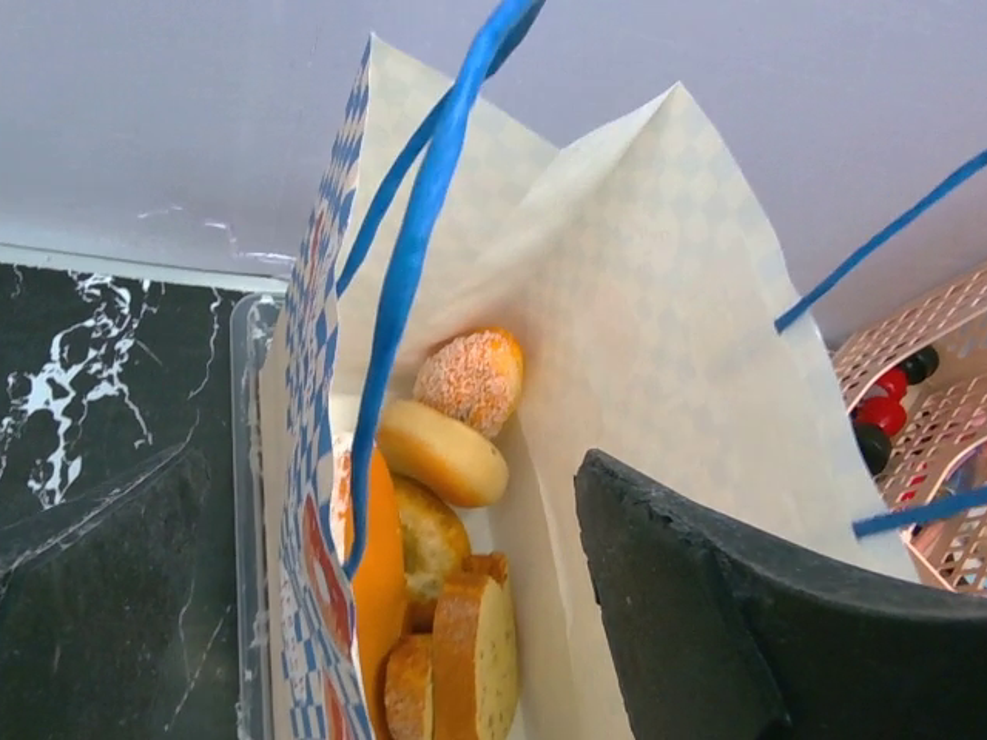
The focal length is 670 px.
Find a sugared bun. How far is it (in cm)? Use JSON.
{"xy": [469, 376], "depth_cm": 38.9}
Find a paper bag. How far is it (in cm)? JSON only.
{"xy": [606, 250], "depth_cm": 32.1}
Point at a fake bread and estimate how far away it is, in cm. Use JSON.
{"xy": [474, 631], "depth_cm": 33.6}
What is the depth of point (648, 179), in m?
0.29
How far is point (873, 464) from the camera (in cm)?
53.9
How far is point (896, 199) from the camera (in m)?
0.47
